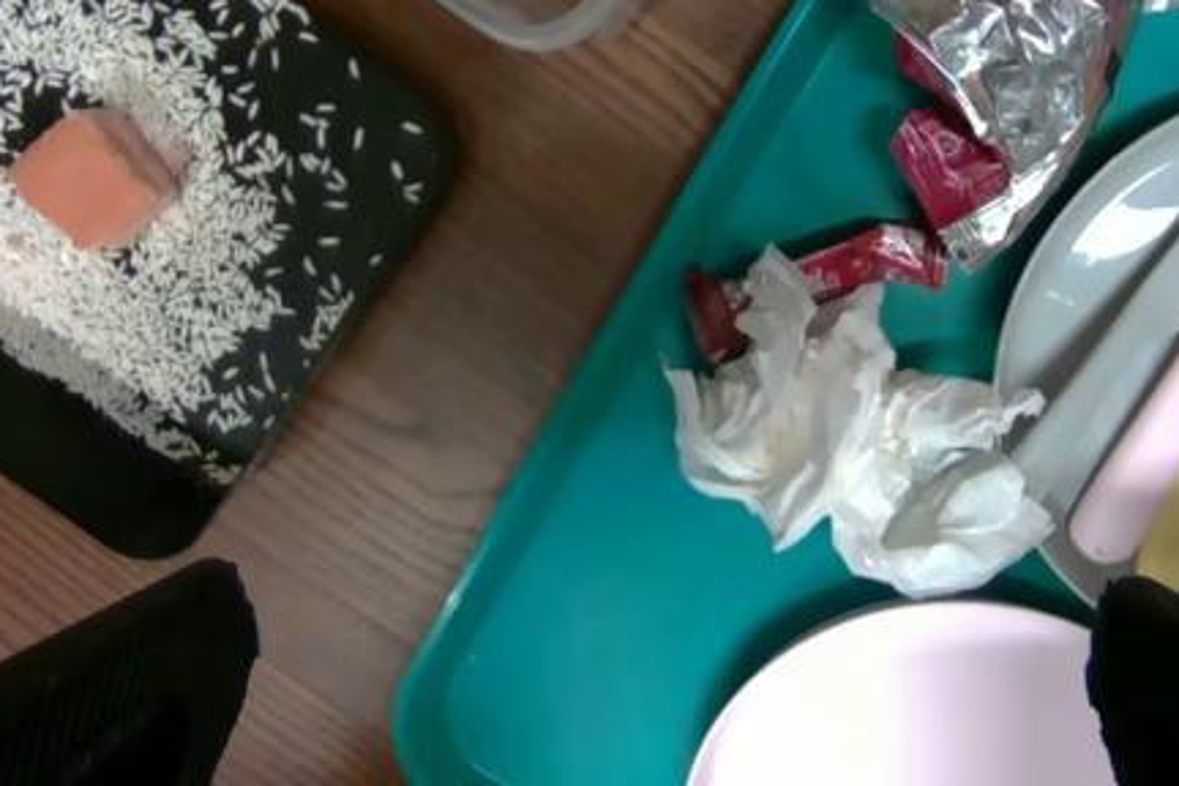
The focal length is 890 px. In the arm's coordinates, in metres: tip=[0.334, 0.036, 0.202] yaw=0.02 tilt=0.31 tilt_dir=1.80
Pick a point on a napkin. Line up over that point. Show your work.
Napkin: pixel (850, 432)
Going straight down, the gripper lands at: (710, 314)
Error right in the image ≈ 0.041 m
Error up in the image ≈ -0.028 m
Image right, in the arm's axes = (cos(yaw), sin(yaw)) = (cos(0.02), sin(0.02)) = (1.000, 0.020)
Image up, in the arm's axes = (-sin(yaw), cos(yaw)) = (-0.020, 1.000)
Move = error right · image right + error up · image up = 0.041 · (1.000, 0.020) + (-0.028) · (-0.020, 1.000) = (0.042, -0.027) m
New position = tip + move = (0.334, 0.036) + (0.042, -0.027) = (0.376, 0.009) m
Length of the move = √(0.042² + (-0.027)²) = 0.050 m
Already lined up (within 0.02 m)? 0.050 ≥ 0.02, so no
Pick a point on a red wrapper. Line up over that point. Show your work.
Red wrapper: pixel (822, 277)
Going straight down, the gripper lands at: (710, 314)
Error right in the image ≈ 0.035 m
Error up in the image ≈ 0.012 m
Image right, in the arm's axes = (cos(yaw), sin(yaw)) = (cos(0.02), sin(0.02)) = (1.000, 0.020)
Image up, in the arm's axes = (-sin(yaw), cos(yaw)) = (-0.020, 1.000)
Move = error right · image right + error up · image up = 0.035 · (1.000, 0.020) + 0.012 · (-0.020, 1.000) = (0.035, 0.013) m
New position = tip + move = (0.334, 0.036) + (0.035, 0.013) = (0.369, 0.049) m
Length of the move = √(0.035² + 0.013²) = 0.037 m
Already lined up (within 0.02 m)? 0.037 ≥ 0.02, so no
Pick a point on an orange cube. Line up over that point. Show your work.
Orange cube: pixel (94, 173)
Going straight down, the gripper lands at: (710, 314)
Error right in the image ≈ -0.197 m
Error up in the image ≈ 0.041 m
Image right, in the arm's axes = (cos(yaw), sin(yaw)) = (cos(0.02), sin(0.02)) = (1.000, 0.020)
Image up, in the arm's axes = (-sin(yaw), cos(yaw)) = (-0.020, 1.000)
Move = error right · image right + error up · image up = -0.197 · (1.000, 0.020) + 0.041 · (-0.020, 1.000) = (-0.198, 0.037) m
New position = tip + move = (0.334, 0.036) + (-0.198, 0.037) = (0.136, 0.073) m
Length of the move = √((-0.198)² + 0.037²) = 0.201 m
Already lined up (within 0.02 m)? 0.201 ≥ 0.02, so no
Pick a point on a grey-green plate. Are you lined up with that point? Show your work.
Grey-green plate: pixel (1109, 268)
Going straight down, the gripper lands at: (710, 314)
Error right in the image ≈ 0.125 m
Error up in the image ≈ 0.015 m
Image right, in the arm's axes = (cos(yaw), sin(yaw)) = (cos(0.02), sin(0.02)) = (1.000, 0.020)
Image up, in the arm's axes = (-sin(yaw), cos(yaw)) = (-0.020, 1.000)
Move = error right · image right + error up · image up = 0.125 · (1.000, 0.020) + 0.015 · (-0.020, 1.000) = (0.125, 0.017) m
New position = tip + move = (0.334, 0.036) + (0.125, 0.017) = (0.459, 0.053) m
Length of the move = √(0.125² + 0.017²) = 0.126 m
Lined up (within 0.02 m)? 0.126 ≥ 0.02, so no
